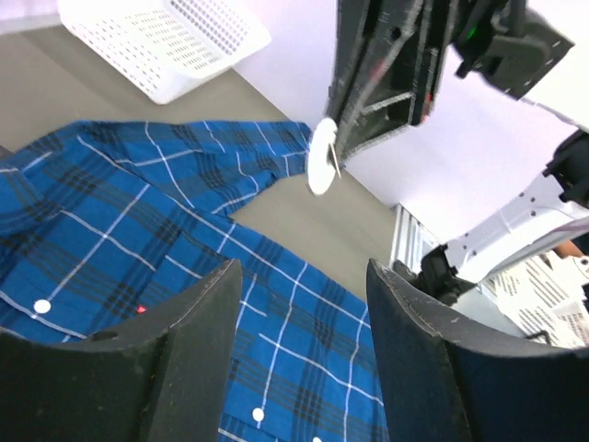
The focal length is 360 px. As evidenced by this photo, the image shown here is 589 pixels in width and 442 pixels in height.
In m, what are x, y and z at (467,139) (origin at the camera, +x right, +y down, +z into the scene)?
(0.368, -0.180, 0.783)

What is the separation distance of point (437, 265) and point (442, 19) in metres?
0.458

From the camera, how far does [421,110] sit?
24.4cm

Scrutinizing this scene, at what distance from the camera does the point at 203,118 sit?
64.0 centimetres

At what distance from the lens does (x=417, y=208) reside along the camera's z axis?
0.918m

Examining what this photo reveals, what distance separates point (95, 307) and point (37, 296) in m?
0.050

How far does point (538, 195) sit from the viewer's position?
0.479 metres

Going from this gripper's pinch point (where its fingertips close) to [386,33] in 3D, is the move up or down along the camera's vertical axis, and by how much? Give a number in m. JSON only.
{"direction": "up", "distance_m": 0.128}

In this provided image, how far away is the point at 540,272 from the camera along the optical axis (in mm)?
1151

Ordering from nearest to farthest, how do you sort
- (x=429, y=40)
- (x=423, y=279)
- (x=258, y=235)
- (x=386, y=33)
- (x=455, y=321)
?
(x=455, y=321) → (x=386, y=33) → (x=429, y=40) → (x=258, y=235) → (x=423, y=279)

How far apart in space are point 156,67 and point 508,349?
0.578 m

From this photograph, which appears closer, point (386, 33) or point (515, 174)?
point (386, 33)

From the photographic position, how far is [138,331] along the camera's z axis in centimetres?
7.5

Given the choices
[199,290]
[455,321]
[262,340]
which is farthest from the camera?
[262,340]

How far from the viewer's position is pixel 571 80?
0.320 metres

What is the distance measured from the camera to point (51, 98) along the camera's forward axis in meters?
0.468

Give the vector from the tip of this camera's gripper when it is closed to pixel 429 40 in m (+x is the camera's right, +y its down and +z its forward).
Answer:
(0.084, -0.137, 0.083)

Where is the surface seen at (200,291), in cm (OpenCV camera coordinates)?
(-2.9, 2.1, 10.6)

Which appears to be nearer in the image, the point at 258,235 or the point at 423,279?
the point at 258,235

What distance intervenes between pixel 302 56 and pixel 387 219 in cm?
41.7

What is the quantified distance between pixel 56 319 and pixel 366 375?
16.06 inches

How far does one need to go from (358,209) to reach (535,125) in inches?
15.64

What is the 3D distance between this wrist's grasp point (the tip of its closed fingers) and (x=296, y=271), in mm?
405

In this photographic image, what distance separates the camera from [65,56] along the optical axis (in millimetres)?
522

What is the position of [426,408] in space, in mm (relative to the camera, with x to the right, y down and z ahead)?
(26, 38, 73)

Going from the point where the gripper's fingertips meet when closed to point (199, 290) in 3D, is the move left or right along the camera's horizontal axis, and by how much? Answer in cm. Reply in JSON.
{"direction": "left", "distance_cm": 3.1}
